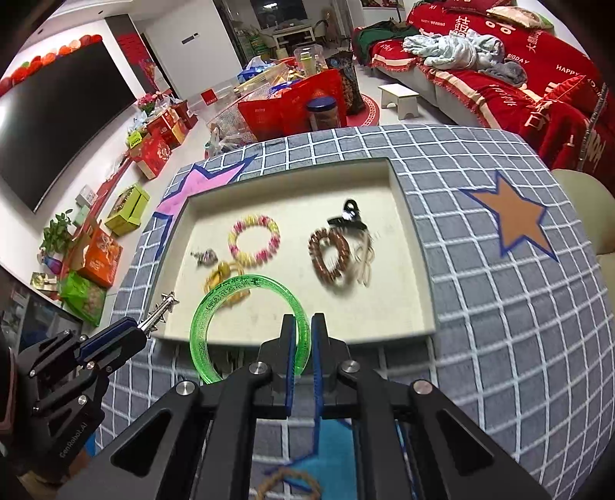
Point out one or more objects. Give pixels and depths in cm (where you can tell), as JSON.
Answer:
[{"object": "pink-and-yellow bead bracelet", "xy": [254, 240]}, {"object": "cloth", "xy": [481, 308], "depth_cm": 17.5}, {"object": "television", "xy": [58, 115]}, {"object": "brown bead bracelet", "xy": [329, 254]}, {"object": "cream tray", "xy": [408, 231], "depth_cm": 22.4}, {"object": "green bangle", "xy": [213, 305]}]

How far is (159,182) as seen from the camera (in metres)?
1.731

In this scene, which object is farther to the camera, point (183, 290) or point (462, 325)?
point (183, 290)

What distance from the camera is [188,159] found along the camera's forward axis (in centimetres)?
179.5

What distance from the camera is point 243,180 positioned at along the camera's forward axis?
301 millimetres

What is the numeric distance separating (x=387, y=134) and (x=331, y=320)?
323 millimetres

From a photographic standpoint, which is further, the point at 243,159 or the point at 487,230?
the point at 243,159

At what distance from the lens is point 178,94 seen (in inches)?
130.19

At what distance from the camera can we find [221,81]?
133.23 inches

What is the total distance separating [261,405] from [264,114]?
75.3 cm

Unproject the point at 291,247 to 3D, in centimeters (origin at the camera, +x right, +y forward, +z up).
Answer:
(-1.1, 26.0, 1.8)

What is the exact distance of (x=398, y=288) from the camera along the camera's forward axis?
0.682ft

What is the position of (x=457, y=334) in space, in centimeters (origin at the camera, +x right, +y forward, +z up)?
(14.0, 17.1, -6.3)

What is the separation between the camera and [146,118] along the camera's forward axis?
1.830 m

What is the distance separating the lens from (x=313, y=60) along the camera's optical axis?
765mm

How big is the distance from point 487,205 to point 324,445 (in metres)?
0.321

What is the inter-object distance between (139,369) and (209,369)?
19.4 centimetres

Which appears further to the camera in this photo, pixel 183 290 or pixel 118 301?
pixel 118 301
